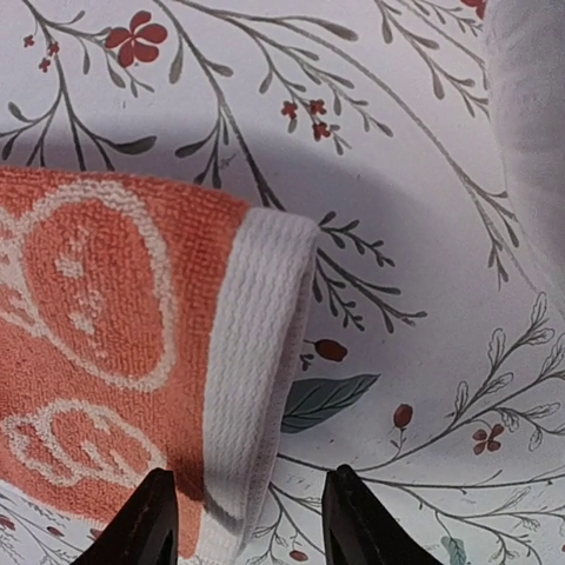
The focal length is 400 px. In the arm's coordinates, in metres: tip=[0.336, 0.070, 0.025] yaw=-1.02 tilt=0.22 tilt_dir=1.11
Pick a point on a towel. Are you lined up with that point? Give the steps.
Towel: at (79, 332)
Where the gripper would land: (249, 485)
Offset right in the picture ≈ -0.041 m
Offset up in the picture ≈ 0.040 m
Picture right, in the arm's axes = (cos(yaw), sin(yaw)) = (cos(-1.02), sin(-1.02)) = (0.523, -0.852)
Picture up, in the arm's axes = (-sin(yaw), cos(yaw)) = (0.852, 0.523)
Move = offset right × picture right + offset up × picture up = -0.041 × (0.523, -0.852) + 0.040 × (0.852, 0.523) = (0.013, 0.056) m
Target = tip + move = (0.336, 0.070) + (0.013, 0.056) = (0.349, 0.126) m
Length of the move = √(0.013² + 0.056²) = 0.057 m
Lined up (within 0.02 m)? 0.057 ≥ 0.02, so no
